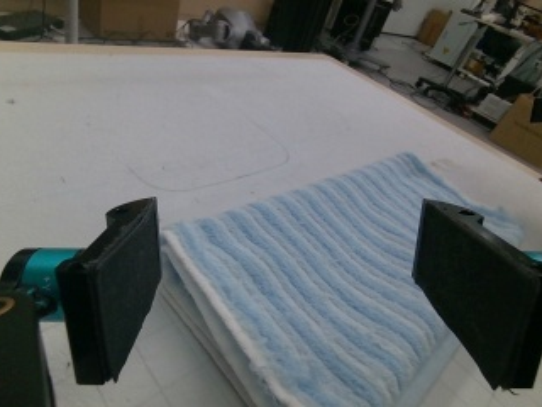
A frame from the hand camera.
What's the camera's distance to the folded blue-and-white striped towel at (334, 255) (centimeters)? ~24.2 cm
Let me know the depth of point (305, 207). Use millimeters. ~270 mm
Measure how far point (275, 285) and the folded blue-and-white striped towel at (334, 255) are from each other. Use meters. ~0.055 m
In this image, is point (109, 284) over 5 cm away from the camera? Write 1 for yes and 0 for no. 1
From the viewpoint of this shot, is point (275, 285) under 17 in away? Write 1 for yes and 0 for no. 1
